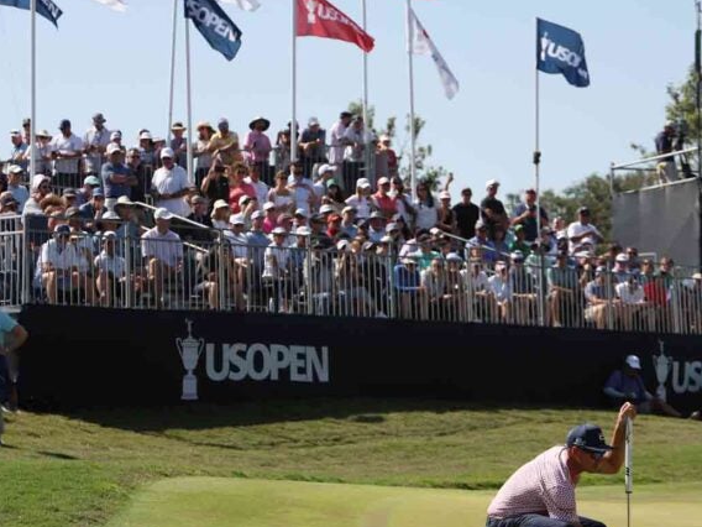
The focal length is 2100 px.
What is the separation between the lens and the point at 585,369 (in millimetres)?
34017

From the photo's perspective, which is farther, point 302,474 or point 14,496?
point 302,474

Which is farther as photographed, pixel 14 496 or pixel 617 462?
pixel 14 496

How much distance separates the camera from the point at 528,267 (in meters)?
33.8

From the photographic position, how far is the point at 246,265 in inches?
1195

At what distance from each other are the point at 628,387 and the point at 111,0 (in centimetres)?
1041

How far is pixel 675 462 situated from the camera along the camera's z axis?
94.1ft

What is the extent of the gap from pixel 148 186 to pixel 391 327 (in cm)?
457

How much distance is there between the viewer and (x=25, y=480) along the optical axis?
19251mm

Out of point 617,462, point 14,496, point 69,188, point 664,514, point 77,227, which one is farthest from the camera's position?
point 69,188

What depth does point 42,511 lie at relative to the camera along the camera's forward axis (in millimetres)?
17086

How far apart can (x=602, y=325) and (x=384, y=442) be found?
624cm

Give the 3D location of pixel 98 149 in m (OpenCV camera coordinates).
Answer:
(-4.17, -1.89, 34.76)

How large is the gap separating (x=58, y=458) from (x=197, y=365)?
23.0 ft

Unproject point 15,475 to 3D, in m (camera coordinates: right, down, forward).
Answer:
(-3.12, 1.97, 19.57)

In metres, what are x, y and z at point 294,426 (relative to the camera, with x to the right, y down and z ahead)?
(-0.79, 2.29, 29.57)

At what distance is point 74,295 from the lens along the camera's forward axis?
28565mm

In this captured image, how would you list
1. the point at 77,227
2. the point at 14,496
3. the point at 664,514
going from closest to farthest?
the point at 14,496
the point at 664,514
the point at 77,227

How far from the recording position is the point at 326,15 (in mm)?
38441

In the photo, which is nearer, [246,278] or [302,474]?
[302,474]

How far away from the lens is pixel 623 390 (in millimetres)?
33628

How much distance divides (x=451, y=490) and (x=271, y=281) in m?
6.69

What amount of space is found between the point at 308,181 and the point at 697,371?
288 inches
